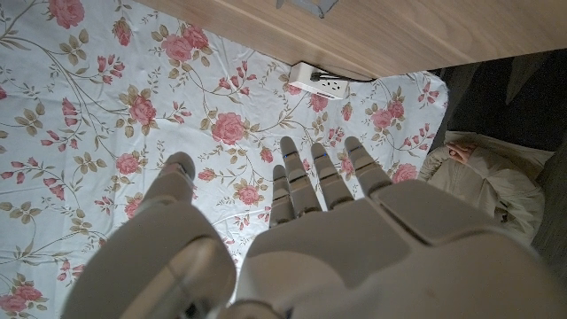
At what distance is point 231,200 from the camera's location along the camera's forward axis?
575mm

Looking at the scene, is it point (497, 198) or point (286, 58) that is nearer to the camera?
point (286, 58)

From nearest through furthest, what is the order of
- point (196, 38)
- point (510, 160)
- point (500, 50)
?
point (500, 50)
point (196, 38)
point (510, 160)

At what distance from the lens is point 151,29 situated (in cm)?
43.8

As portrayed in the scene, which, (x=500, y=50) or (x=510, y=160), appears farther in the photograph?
(x=510, y=160)

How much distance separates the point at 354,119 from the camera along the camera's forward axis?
0.61 metres

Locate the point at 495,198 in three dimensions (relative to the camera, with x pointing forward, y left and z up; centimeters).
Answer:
(88.2, -96.9, -13.9)

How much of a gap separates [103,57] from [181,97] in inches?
6.54

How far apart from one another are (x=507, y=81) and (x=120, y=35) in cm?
154.6

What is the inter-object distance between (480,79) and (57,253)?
1.78 meters

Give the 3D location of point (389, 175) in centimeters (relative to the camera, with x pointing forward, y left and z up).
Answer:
(64.6, -36.2, -3.3)

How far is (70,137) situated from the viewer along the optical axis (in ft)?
1.51

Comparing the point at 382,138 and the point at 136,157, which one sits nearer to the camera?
the point at 136,157

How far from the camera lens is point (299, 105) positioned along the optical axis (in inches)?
22.24

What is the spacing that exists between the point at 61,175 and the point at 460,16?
778 mm

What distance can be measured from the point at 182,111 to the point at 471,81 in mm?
1391

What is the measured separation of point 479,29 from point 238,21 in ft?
1.13

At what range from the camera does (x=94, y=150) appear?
47.3 centimetres

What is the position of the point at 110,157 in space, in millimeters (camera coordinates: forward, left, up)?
(481, 412, 16)

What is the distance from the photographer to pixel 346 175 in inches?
25.60

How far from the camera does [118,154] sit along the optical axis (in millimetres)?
481

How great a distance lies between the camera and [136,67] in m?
0.45

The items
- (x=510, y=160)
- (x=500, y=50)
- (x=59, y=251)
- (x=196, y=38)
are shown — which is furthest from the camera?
(x=510, y=160)
